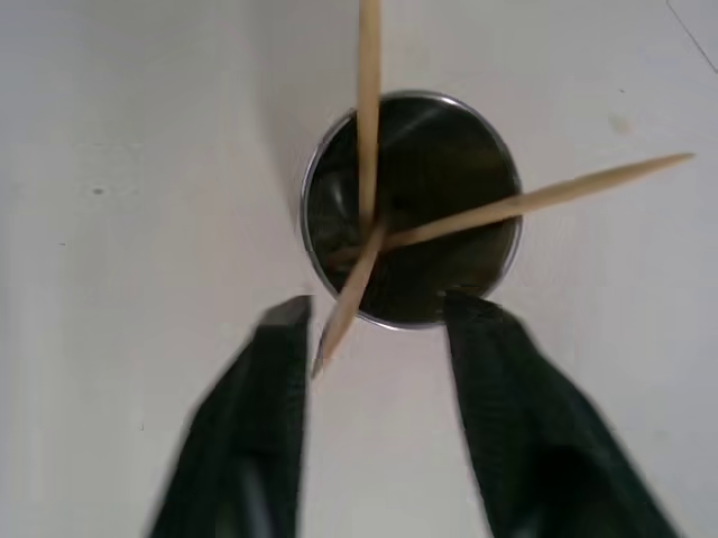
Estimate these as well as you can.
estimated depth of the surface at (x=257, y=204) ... 19.9 cm
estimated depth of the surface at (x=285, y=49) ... 19.8 cm
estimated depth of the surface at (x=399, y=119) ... 13.7 cm
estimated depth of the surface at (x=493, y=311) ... 8.4 cm
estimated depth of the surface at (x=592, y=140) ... 22.7 cm
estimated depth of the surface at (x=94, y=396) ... 18.8 cm
